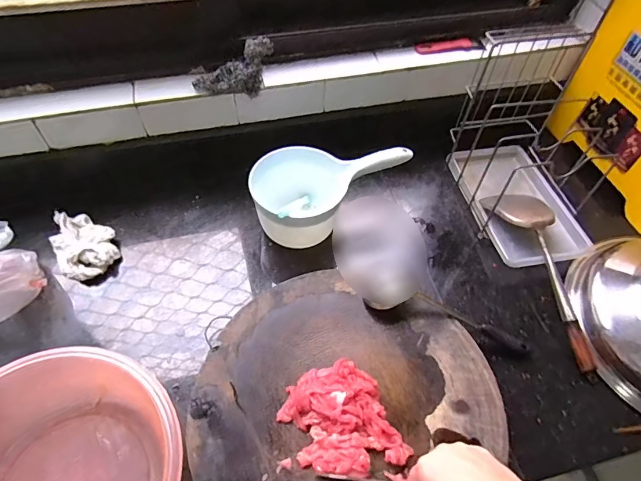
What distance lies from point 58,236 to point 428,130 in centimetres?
66.6

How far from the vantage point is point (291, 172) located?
26.86 inches

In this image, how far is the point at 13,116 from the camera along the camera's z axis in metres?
0.643

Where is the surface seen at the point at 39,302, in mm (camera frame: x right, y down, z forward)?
(-418, 92, 629)

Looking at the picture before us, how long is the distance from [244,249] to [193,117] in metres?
0.239

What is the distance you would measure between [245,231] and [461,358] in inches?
15.15

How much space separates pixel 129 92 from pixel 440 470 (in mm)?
670

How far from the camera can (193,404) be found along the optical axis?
50.3 centimetres

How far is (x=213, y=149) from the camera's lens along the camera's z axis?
0.732 m

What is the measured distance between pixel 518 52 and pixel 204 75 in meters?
0.508

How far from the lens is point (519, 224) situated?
672mm

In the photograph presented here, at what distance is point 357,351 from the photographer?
1.801ft

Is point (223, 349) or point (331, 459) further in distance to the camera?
point (223, 349)

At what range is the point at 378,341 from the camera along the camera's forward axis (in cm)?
55.6

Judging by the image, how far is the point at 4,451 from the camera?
48.8 cm

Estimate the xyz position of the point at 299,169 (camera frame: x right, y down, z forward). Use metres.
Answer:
(-0.034, -0.114, 0.680)

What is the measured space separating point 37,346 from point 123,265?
16.1 cm

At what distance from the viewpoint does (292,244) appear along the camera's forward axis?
65.9cm

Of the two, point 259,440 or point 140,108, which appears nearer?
point 259,440

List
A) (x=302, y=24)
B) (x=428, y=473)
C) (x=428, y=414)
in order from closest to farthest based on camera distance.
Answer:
(x=428, y=473) < (x=428, y=414) < (x=302, y=24)

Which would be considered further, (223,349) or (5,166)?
(5,166)

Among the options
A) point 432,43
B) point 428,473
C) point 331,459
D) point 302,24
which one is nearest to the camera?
point 428,473

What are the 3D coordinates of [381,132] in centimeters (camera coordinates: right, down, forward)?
(11.4, -20.3, 79.3)
